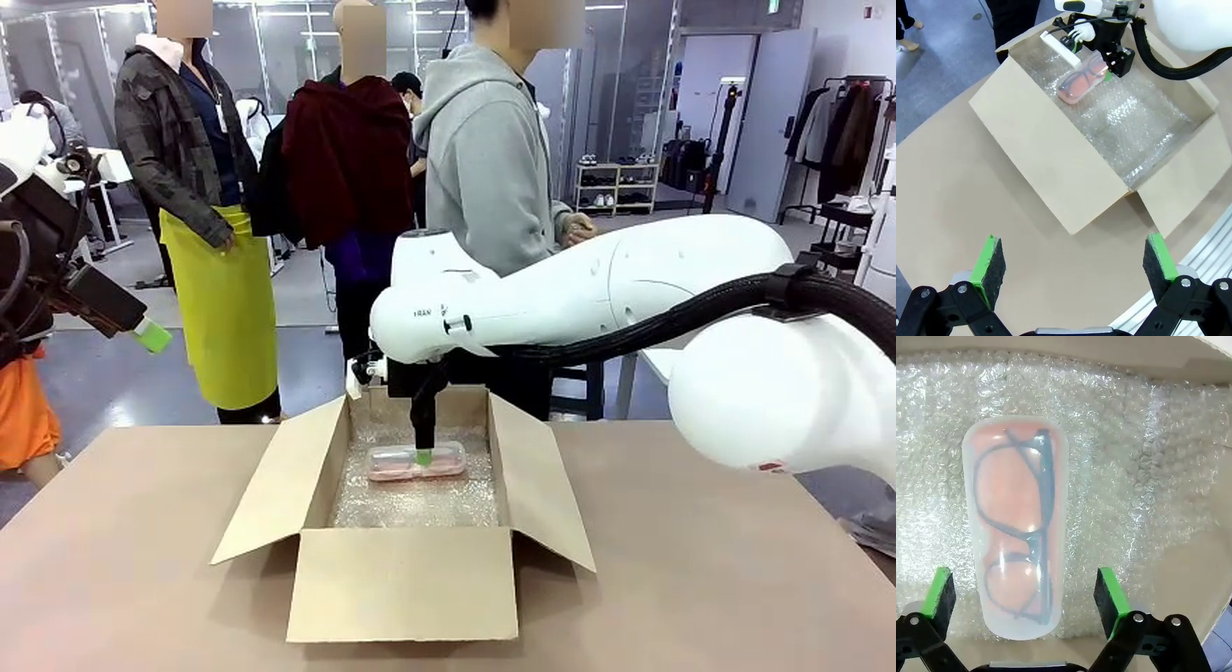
<question>In this picture, how far from the camera is point (1205, 408)?</question>
<answer>Roughly 13 cm.</answer>
<question>In this picture, how far from the camera is the bubble wrap at (1155, 476)?</question>
<answer>Roughly 17 cm.</answer>
<question>In this picture, how far from the camera is point (1062, 428)?</question>
<answer>Roughly 15 cm.</answer>
<question>In this picture, how far from the camera is point (913, 416)?</question>
<answer>Roughly 13 cm.</answer>
<question>In this picture, how far from the camera is point (1012, 474)?</question>
<answer>Roughly 14 cm.</answer>
<question>In this picture, how far from the camera is point (982, 414)?</question>
<answer>Roughly 14 cm.</answer>
<question>Point (1023, 551) — depth?</question>
<answer>16 cm, roughly.</answer>
